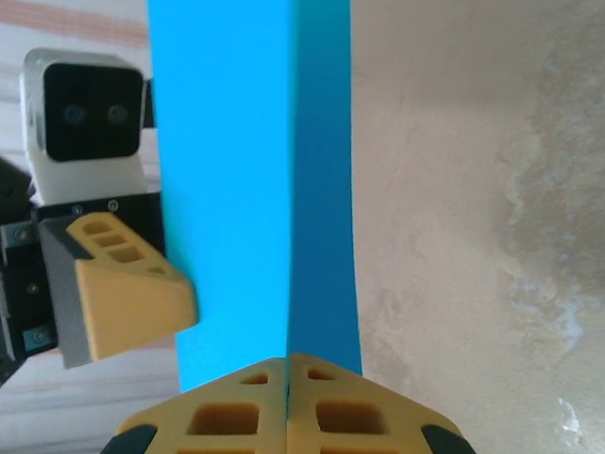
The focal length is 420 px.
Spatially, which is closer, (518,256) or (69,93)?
(69,93)

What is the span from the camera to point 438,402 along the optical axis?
0.946 ft

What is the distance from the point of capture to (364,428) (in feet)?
0.240

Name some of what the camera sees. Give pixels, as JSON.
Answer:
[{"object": "sheet", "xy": [237, 161]}]

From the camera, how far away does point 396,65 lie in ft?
1.127

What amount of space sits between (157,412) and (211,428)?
0.011 metres

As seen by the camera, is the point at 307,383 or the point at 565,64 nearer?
the point at 307,383

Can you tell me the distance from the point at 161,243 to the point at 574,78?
0.218 m

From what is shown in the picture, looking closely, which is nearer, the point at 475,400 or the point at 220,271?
the point at 220,271

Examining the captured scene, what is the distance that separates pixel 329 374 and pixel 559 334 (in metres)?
0.181

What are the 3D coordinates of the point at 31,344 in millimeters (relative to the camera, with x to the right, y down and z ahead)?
(-116, 50, 176)

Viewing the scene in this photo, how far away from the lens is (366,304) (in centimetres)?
37.4

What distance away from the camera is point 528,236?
230mm

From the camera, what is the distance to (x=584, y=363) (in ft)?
0.662

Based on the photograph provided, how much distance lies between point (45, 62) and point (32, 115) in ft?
0.073

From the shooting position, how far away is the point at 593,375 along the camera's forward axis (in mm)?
198

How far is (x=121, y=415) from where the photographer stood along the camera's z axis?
787 mm

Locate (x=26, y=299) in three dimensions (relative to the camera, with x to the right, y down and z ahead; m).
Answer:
(-0.116, 0.030, 0.172)
